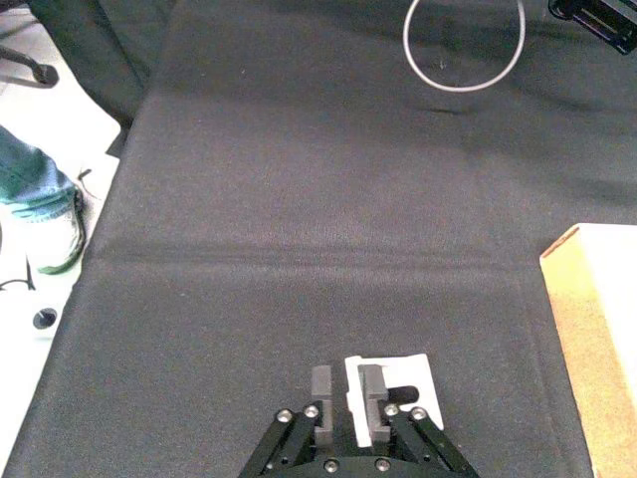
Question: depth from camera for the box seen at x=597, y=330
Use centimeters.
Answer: 19.2 centimetres

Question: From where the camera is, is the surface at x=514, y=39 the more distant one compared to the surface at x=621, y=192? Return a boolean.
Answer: true

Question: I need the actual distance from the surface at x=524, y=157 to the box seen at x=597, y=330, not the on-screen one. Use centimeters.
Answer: 13.8 centimetres

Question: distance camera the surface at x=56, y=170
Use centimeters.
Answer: 95.1 centimetres

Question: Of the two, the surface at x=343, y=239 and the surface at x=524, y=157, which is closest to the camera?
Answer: the surface at x=343, y=239

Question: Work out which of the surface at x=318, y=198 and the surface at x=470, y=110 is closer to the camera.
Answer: the surface at x=318, y=198

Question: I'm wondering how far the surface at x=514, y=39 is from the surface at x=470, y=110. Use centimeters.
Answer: 10.5 centimetres

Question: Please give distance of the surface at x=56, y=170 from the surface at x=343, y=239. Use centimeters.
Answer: 98.1 centimetres

